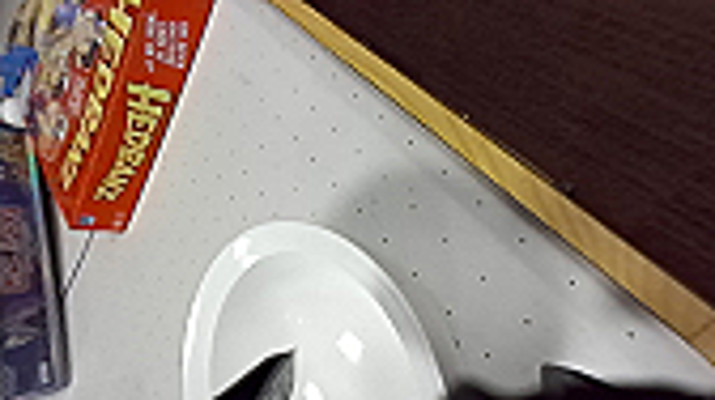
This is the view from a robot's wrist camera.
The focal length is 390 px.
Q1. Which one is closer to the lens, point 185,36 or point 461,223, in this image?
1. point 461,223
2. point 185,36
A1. 1

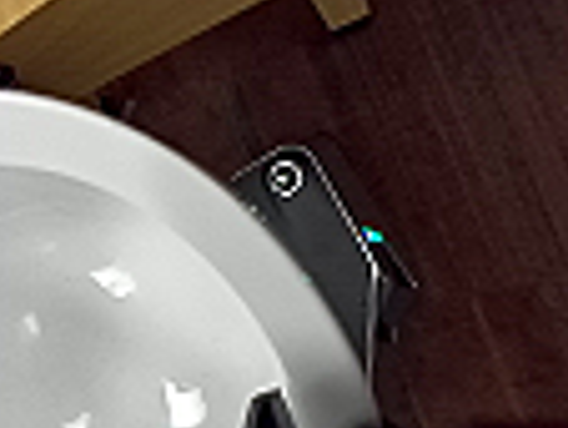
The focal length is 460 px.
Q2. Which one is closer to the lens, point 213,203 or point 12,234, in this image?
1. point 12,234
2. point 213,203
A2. 2

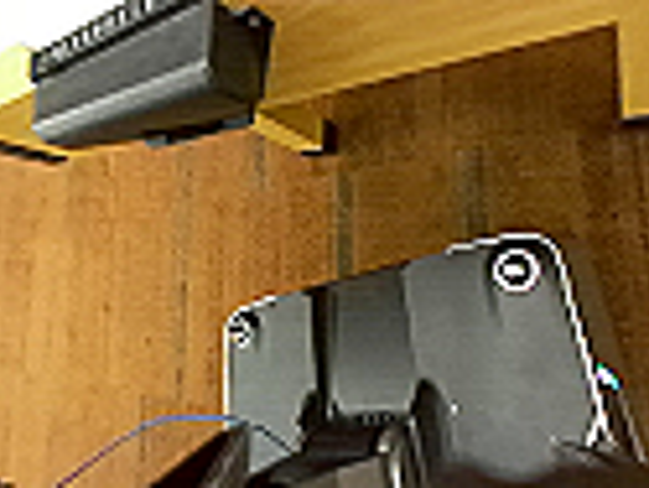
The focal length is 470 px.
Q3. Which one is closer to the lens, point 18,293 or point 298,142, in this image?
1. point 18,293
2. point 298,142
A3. 2

